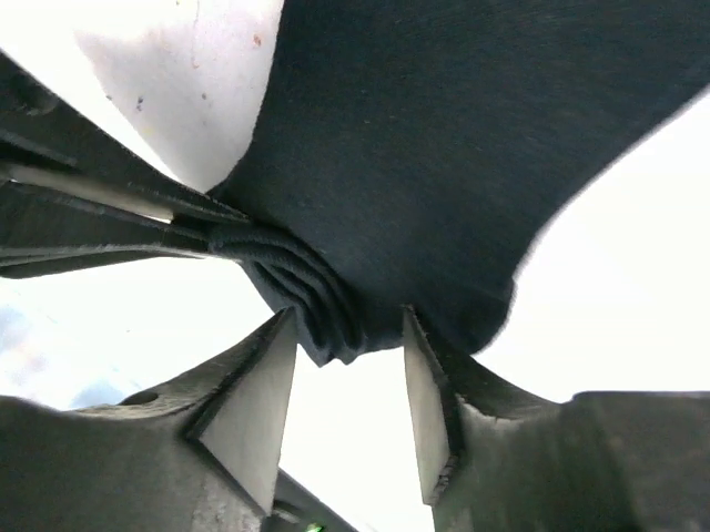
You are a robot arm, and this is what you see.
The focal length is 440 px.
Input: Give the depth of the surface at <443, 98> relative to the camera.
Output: It's roughly 10.5 cm from the lens.
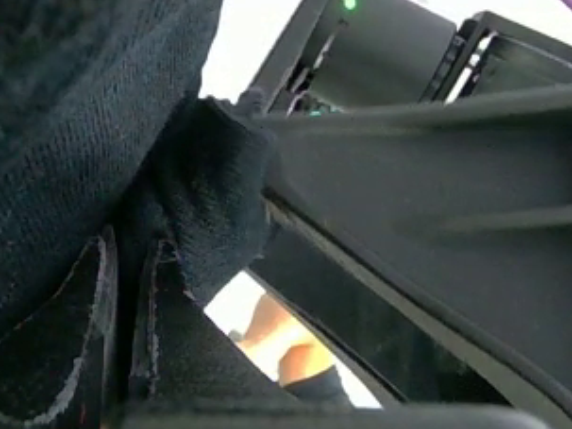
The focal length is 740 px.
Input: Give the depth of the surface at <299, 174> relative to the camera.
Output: It's roughly 14.7 cm from the lens.
